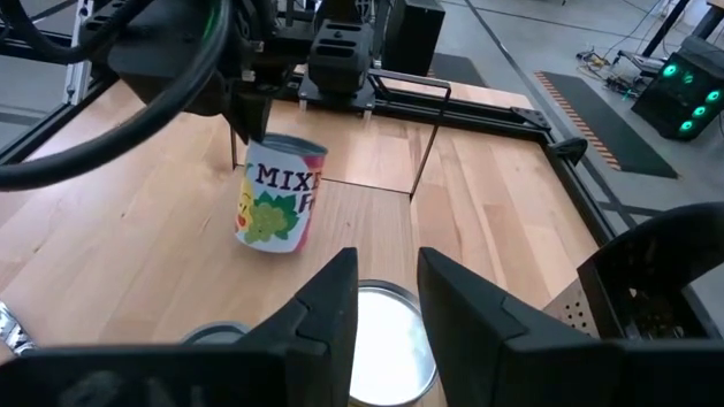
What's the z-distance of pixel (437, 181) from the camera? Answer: It's 20.9 inches away.
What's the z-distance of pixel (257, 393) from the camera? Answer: It's 1.4 inches away.
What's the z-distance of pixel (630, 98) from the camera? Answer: It's 130.7 inches away.
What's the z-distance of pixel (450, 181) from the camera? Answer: It's 21.1 inches away.
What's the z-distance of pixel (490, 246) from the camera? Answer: It's 17.8 inches away.
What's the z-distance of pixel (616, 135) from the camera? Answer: It's 107.7 inches away.
